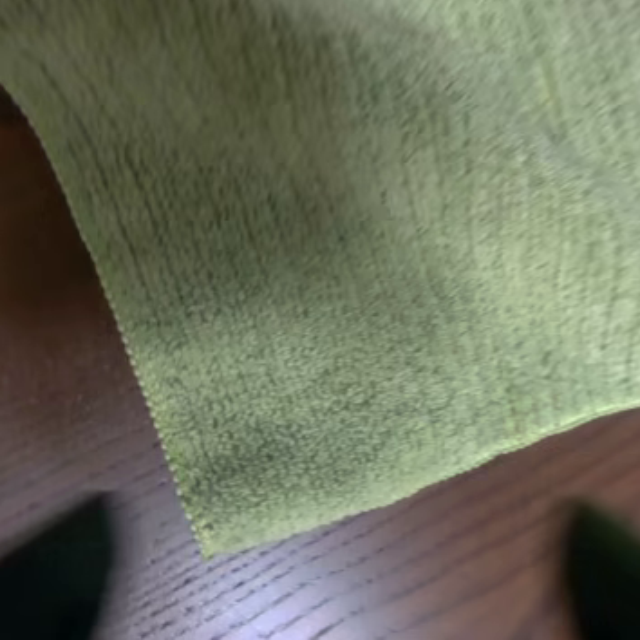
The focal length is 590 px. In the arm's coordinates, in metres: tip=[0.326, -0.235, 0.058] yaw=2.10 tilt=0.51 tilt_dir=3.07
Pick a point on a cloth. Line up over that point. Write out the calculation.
Cloth: pixel (476, 214)
Spot straight below the gripper: (255, 433)
Error right in the image ≈ 0.062 m
Error up in the image ≈ 0.060 m
Image right, in the arm's axes = (cos(yaw), sin(yaw)) = (cos(2.10), sin(2.10)) = (-0.505, 0.863)
Image up, in the arm's axes = (-sin(yaw), cos(yaw)) = (-0.863, -0.505)
Move = error right · image right + error up · image up = 0.062 · (-0.505, 0.863) + 0.060 · (-0.863, -0.505) = (-0.083, 0.023) m
Goal = tip + move = (0.326, -0.235) + (-0.083, 0.023) = (0.243, -0.212) m
Distance to move = √((-0.083)² + 0.023²) = 0.086 m
Lined up before the move (within 0.02 m)? 0.086 ≥ 0.02, so no
